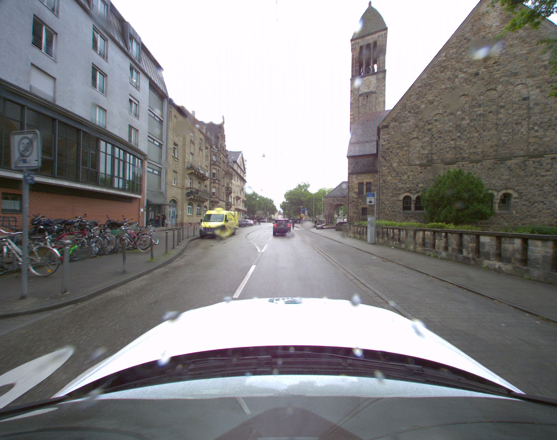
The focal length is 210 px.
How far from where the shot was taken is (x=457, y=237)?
23.6ft

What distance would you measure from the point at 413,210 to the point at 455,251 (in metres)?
13.7

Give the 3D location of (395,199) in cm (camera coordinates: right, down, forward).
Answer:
(1080, -179, 1988)

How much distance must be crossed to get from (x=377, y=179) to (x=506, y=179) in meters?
9.80

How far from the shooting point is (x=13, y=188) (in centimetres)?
1086

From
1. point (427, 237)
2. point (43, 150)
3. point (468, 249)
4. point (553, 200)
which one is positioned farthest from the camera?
point (553, 200)

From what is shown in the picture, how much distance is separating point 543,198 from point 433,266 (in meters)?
18.0

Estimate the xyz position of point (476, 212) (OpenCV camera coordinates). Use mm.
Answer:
(14292, -461, 15322)

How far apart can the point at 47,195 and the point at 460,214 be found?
27.4 metres

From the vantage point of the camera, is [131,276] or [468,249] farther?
[468,249]

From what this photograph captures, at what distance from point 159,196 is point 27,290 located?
22.9 metres

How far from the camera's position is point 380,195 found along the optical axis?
66.9ft

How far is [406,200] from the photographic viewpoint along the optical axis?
19.9 metres

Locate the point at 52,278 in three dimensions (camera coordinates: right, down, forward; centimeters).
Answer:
(-541, 139, 490)

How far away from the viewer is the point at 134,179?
1869 cm

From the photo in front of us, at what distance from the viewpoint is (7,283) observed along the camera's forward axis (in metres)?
4.47

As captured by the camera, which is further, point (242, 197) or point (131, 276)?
point (242, 197)

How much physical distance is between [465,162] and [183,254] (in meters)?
22.6

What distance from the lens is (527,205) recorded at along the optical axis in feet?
53.1

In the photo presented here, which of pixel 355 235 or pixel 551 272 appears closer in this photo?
pixel 551 272

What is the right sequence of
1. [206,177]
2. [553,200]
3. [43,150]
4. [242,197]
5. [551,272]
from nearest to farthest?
1. [43,150]
2. [551,272]
3. [553,200]
4. [206,177]
5. [242,197]

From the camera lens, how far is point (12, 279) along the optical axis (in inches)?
187

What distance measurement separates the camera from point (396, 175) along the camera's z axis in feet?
65.2
